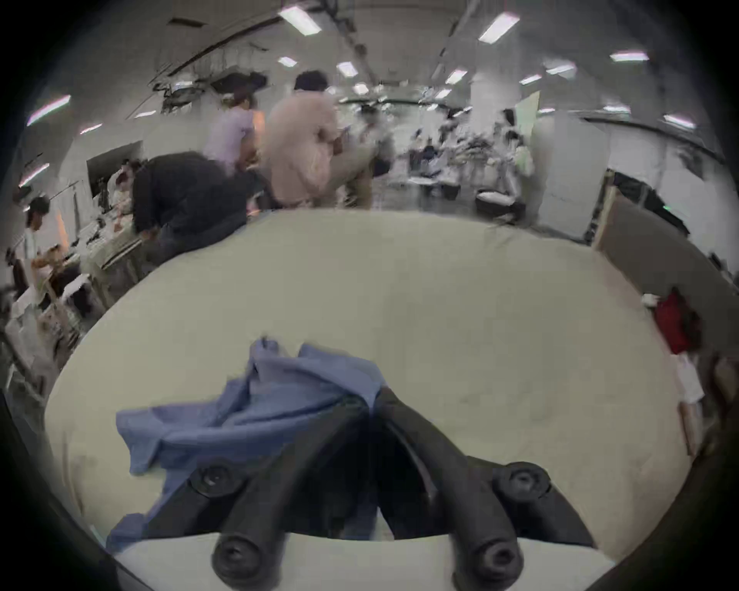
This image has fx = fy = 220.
Seen from the camera, point (480, 252) lies at a depth of 24 inches.
Seen from the camera, point (475, 372) lies at a depth of 11 inches.
Seen from the camera, point (471, 188) lies at a depth of 119 inches.
Seen from the camera, point (325, 431) lies at a depth of 3 inches.
Seen from the camera, point (370, 257) lies at a depth of 21 inches.
Seen from the camera, point (500, 434) lies at a depth of 8 inches.
The distance from the camera to point (463, 409) is 10 inches.
